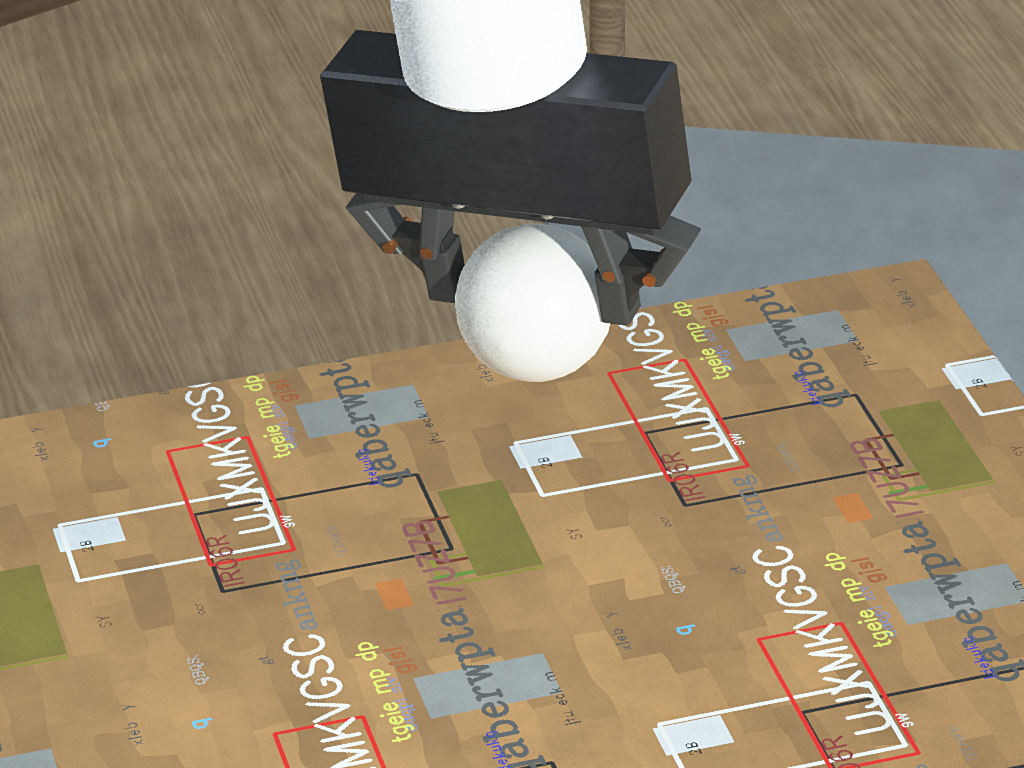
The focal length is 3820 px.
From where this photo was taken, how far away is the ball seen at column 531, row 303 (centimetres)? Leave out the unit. 134
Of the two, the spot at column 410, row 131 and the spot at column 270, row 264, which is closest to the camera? spot at column 410, row 131
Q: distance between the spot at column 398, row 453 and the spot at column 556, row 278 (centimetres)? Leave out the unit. 52
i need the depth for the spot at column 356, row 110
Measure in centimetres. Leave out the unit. 133
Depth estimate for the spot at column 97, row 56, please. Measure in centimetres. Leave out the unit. 410
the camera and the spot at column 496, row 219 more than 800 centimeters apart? no
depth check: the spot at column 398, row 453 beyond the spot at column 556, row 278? yes
